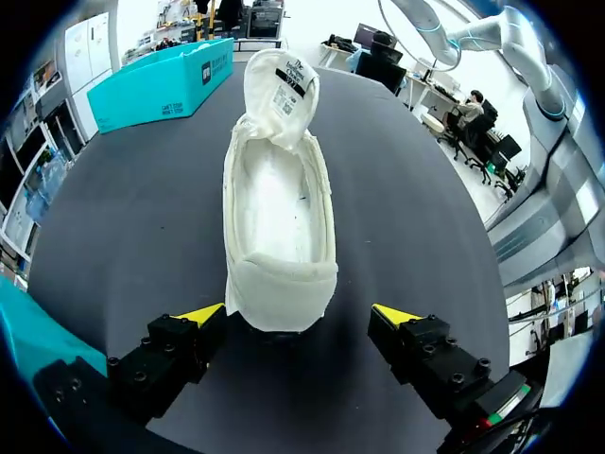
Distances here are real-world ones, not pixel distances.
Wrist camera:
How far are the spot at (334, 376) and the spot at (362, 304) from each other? 0.082 m
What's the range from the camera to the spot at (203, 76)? 0.303 m
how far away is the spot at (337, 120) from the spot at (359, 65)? 1.598 m
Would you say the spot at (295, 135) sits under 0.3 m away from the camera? yep
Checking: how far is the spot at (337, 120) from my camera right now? 0.377 m
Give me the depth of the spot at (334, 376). 0.152 m
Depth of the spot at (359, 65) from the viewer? 1.269 m
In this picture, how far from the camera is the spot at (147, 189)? 0.214 m
